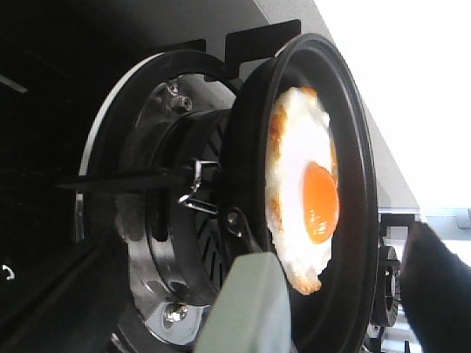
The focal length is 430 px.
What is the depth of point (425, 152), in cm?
84.6
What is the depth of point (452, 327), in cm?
8.3
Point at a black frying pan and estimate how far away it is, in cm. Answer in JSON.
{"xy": [351, 268], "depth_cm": 27.8}
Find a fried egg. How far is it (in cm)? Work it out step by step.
Location: (303, 198)
Edge pixels: (302, 88), (302, 293)
Apparent size = 293 - 88 = 205 px
Real size ≈ 10.8 cm
Distance = focal length * real size / apparent size = 430 * 10.8 / 205 = 22.7 cm
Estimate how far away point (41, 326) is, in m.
0.069
